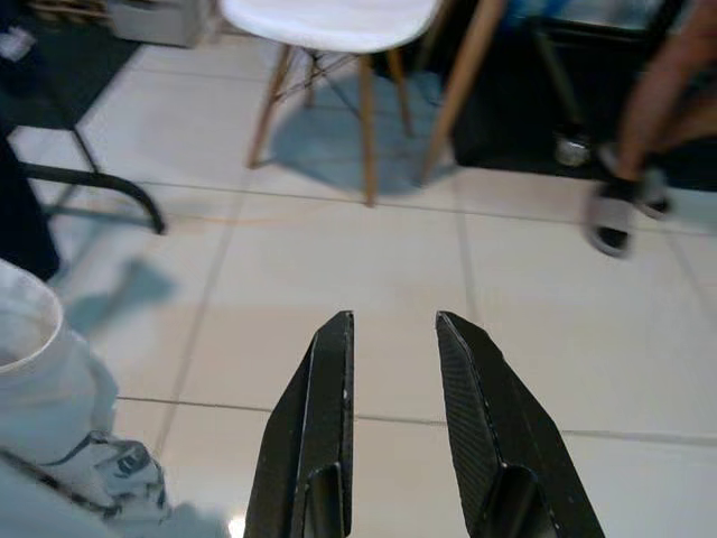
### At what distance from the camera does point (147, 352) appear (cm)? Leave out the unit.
89.3

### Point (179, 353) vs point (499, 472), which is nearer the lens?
point (499, 472)

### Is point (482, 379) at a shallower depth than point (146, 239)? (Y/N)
Y

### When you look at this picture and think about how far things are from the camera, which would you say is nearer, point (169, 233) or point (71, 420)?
point (71, 420)

